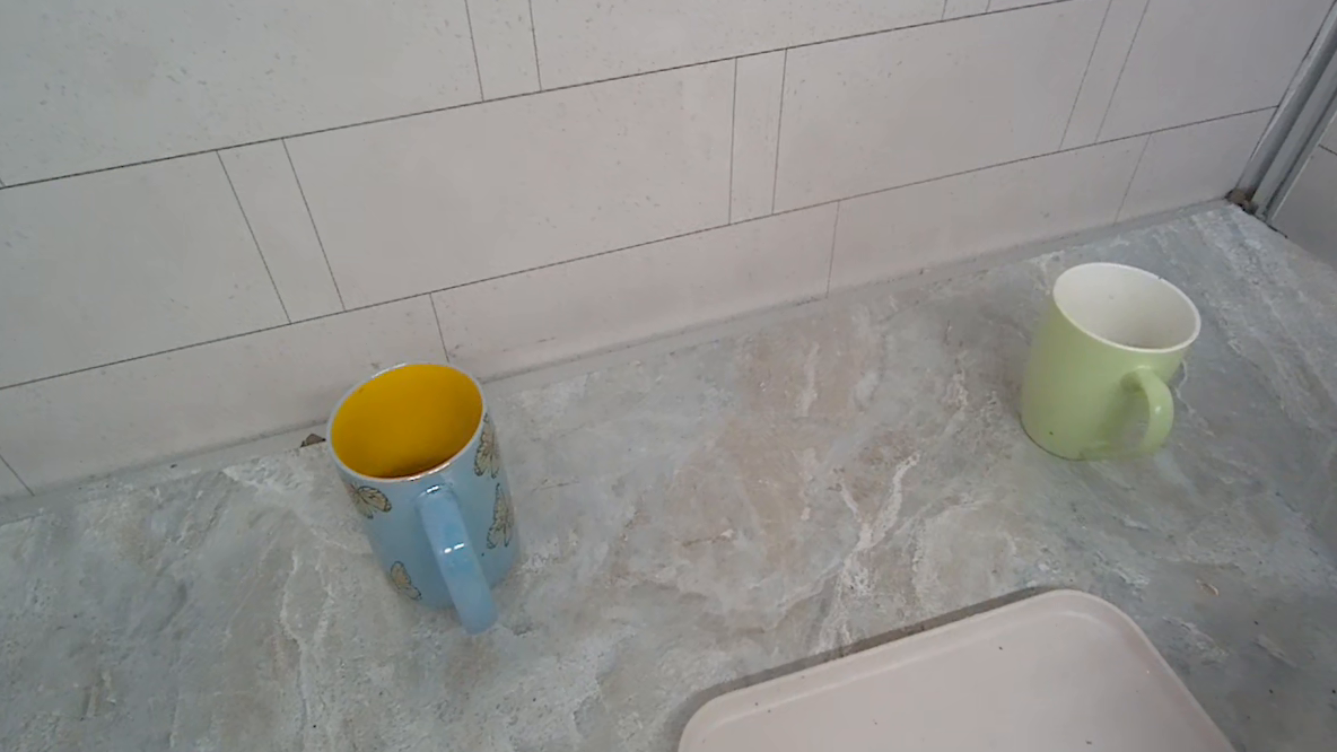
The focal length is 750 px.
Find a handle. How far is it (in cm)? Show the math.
Position in the image: (436, 501)
Edges: (431, 487), (482, 631)
Size in the image = √((482 − 431)² + (631 − 487)²) = 153 px
Actual size ≈ 7.6 cm
Distance from the camera = focal length × actual size ÷ size in the image = 750 × 7.6 ÷ 153 = 37.3 cm
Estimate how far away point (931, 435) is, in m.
0.54
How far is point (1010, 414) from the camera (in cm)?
55.2
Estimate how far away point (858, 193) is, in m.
0.62
